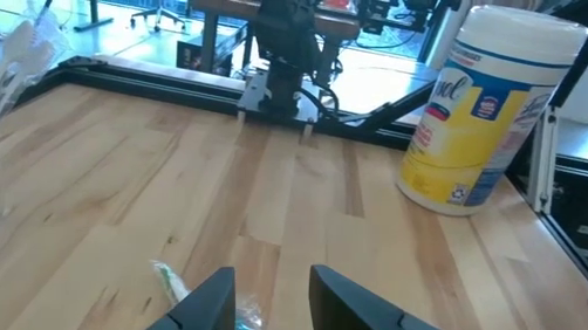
Question: Robot, how far forward along the approach axis is the white cap from your fingertips? Use cm. Use a full sentence.
Answer: To be level with the white cap, the gripper must still advance 28.0 centimeters.

Question: Is the target, the white cap, left or right of where the fingers are? Use a full sentence.
Answer: To line up with the white cap, the gripper must shift right.

